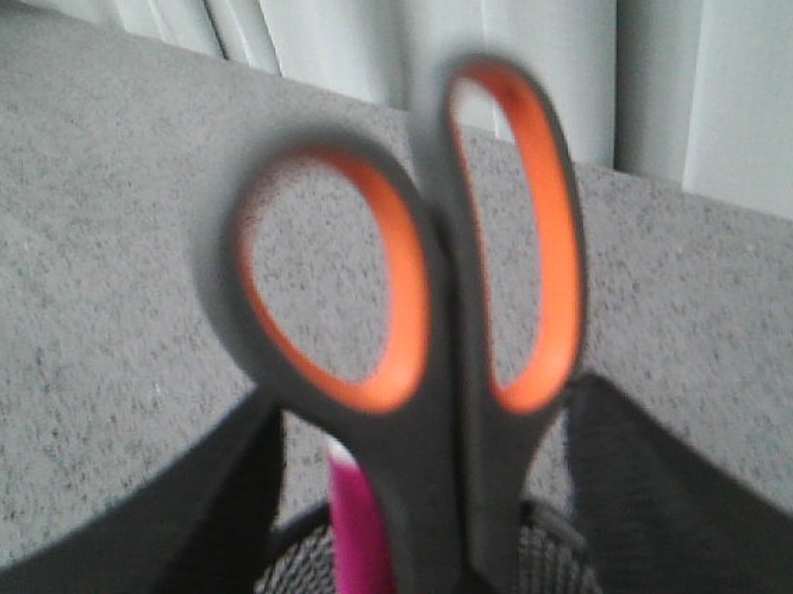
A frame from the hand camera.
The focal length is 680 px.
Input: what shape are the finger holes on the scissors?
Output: they're elongated ovals, like stretched-out loops.
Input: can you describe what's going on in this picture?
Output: a pair of scissors with grey and orange handles stands handles-up in a dark mesh holder, next to a bright pink stick-like item. they're on a speckled grey surface with pale vertical panels behind it. dark, blurry gripper fingers show at the lower left and right.
Input: Test item: indicate whether the pen seen at (x=360, y=526) is located left or right of the gripper.
Output: For the pen seen at (x=360, y=526), it's left.
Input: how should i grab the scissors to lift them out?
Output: grip them firmly by the handles and pull straight up so they don't catch on the holder.
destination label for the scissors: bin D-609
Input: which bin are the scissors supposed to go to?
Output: bin D-609
